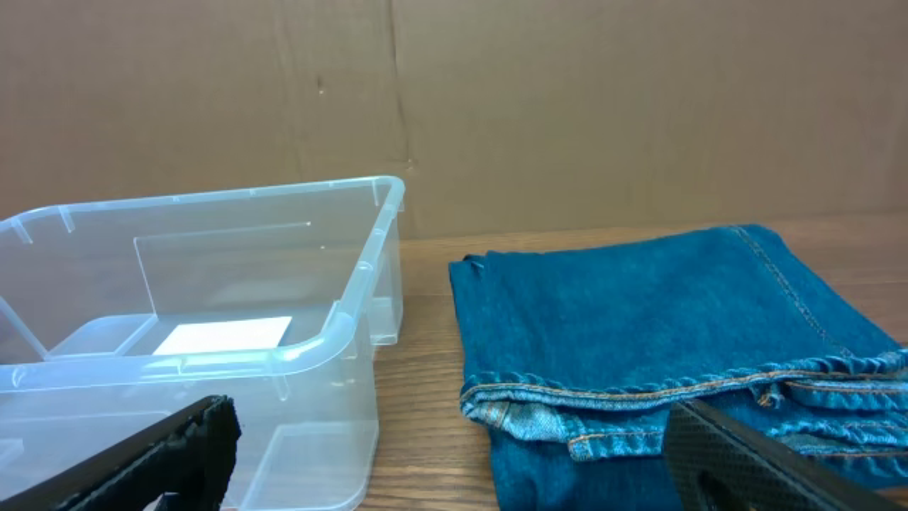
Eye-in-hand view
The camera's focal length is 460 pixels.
the denim seen at [613, 331] side relative to gripper (left/right) = right
the denim seen at [613, 331] depth (millimetres) = 336
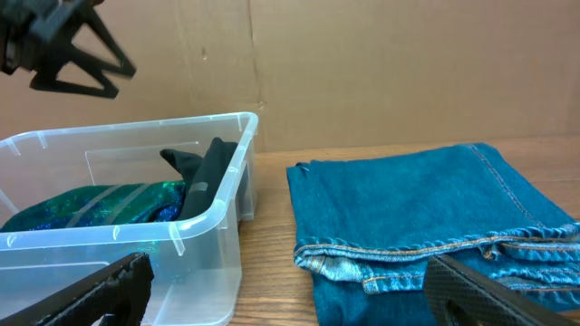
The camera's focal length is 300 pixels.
the denim seen at [391, 211] side relative to gripper (left/right) = right
the denim seen at [391, 211] depth (millimetres) = 336
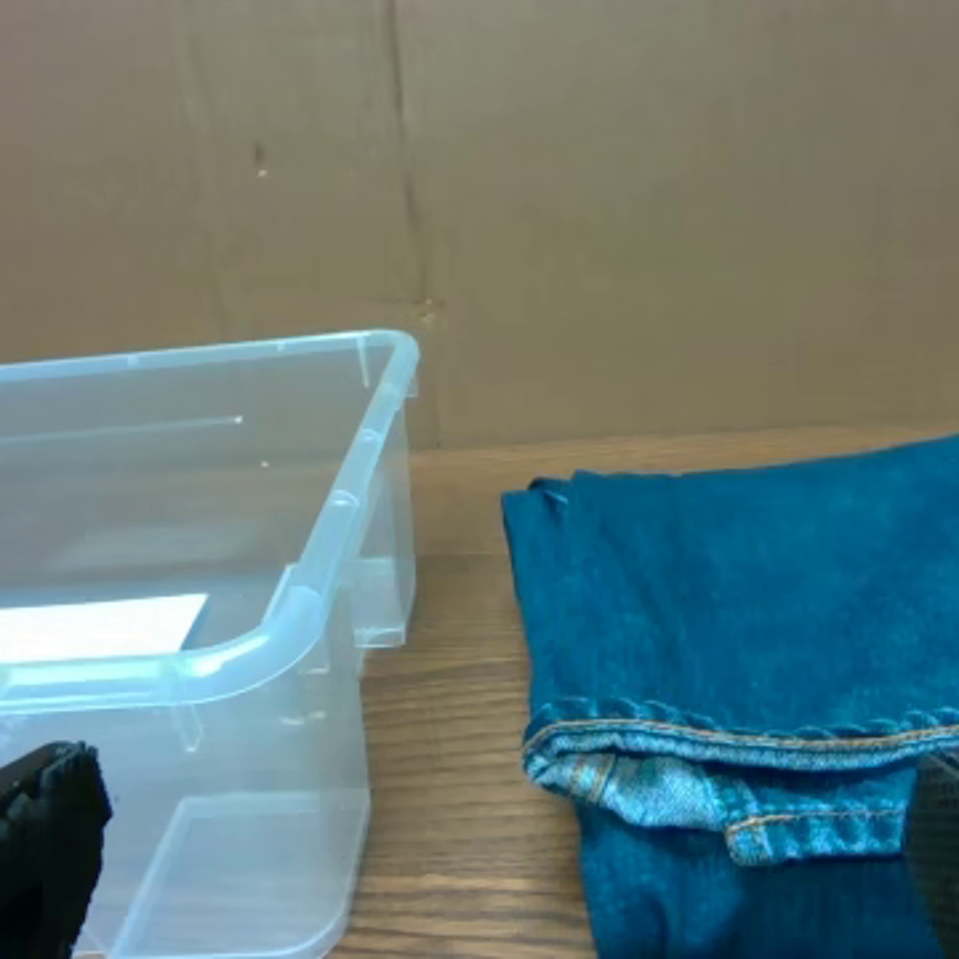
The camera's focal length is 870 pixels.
the denim seen at [811, 622] side relative to gripper (left/right) = right
the denim seen at [811, 622] depth (millimetres) = 336
